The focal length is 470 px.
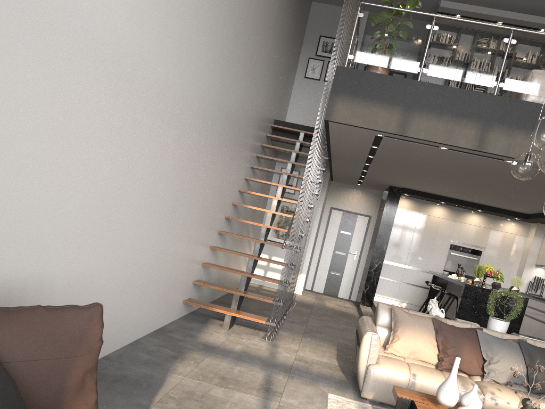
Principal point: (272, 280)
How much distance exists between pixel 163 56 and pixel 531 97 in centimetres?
395

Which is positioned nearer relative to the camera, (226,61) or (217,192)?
(226,61)

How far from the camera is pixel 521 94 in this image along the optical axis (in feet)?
16.9

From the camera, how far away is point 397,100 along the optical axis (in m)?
5.15

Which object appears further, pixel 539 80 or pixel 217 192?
pixel 217 192

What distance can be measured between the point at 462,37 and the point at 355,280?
6.62 meters

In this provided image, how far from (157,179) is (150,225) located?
0.40 metres

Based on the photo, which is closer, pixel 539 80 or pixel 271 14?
pixel 539 80

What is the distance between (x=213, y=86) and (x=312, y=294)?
6.39m

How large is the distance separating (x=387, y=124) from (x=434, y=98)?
1.82ft

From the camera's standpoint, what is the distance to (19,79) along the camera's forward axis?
2.22 meters

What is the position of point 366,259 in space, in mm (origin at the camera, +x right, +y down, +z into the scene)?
(2228, -505, 11047)

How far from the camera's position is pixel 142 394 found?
3.31 meters

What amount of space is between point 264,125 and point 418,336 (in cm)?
487

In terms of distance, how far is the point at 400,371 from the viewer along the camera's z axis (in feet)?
13.7

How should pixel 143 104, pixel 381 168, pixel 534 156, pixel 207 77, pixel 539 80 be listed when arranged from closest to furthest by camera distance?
pixel 534 156, pixel 143 104, pixel 207 77, pixel 539 80, pixel 381 168

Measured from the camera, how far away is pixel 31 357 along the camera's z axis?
1.68 metres

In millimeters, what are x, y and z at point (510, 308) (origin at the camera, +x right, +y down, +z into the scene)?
(3423, 405, 6696)

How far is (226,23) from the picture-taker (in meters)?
4.86

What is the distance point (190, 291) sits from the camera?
5931mm

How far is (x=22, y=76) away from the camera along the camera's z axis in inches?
87.9

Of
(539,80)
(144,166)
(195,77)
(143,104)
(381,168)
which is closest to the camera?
(143,104)

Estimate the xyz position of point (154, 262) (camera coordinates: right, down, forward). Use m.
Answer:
(-1.13, -0.17, 4.48)
